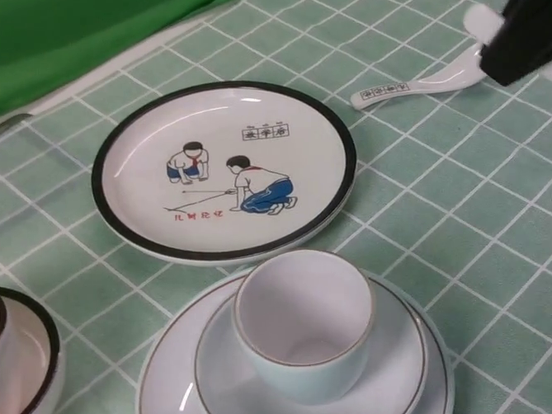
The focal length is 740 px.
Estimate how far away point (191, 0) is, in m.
0.693
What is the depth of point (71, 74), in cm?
63.1
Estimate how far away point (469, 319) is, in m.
0.482
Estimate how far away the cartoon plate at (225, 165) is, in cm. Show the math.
True size: about 18.6 cm
Edges: (92, 173), (354, 173)
Size in pixels = 354 - 92 = 262 px
Depth = focal length * true size / size in pixels = 740 * 18.6 / 262 = 52.5 cm
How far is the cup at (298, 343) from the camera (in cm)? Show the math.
True size: about 7.8 cm
Edges: (289, 397), (314, 250)
Size in pixels = sqrt((314 - 289)^2 + (397 - 250)^2) = 149 px
Depth = focal length * true size / size in pixels = 740 * 7.8 / 149 = 38.7 cm
